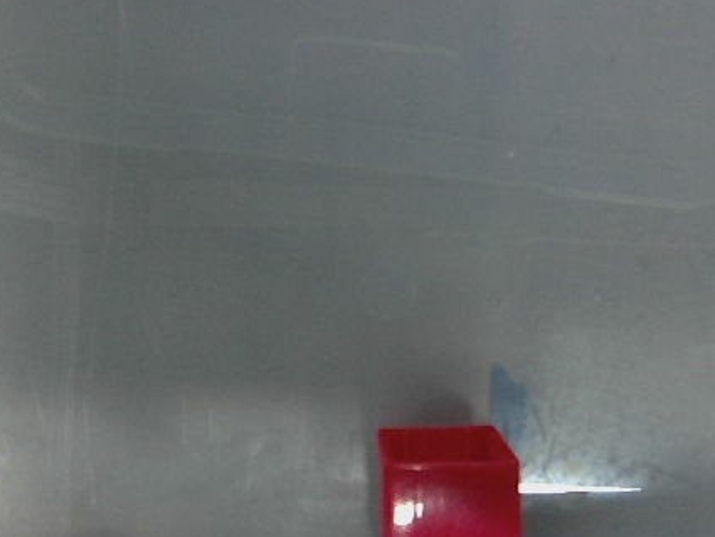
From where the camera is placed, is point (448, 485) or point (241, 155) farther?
point (241, 155)

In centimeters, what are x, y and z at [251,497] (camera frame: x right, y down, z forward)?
(-2.9, 6.2, 20.8)

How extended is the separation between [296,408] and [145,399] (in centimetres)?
4.0

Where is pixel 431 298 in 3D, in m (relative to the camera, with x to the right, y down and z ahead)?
(0.020, 0.008, 0.207)

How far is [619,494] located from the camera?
0.21 m

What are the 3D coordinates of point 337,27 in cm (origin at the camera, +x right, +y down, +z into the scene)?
(-0.5, -6.1, 20.2)

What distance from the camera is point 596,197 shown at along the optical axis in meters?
0.21

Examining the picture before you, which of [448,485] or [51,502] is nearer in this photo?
[448,485]

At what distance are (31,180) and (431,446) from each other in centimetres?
12.3

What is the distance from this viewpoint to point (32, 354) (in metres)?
0.20

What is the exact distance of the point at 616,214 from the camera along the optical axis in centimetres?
20.8

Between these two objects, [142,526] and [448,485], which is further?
[142,526]

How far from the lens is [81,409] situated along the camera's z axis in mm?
205

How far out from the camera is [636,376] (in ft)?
0.69

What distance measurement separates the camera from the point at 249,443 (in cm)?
20.7

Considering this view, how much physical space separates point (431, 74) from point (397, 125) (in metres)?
0.01

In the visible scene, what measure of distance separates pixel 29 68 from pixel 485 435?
14.8 cm

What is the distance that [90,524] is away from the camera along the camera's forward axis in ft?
0.68

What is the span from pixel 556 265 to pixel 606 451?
53 mm

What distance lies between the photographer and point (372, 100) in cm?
20.3

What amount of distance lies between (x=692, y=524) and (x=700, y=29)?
13.3cm
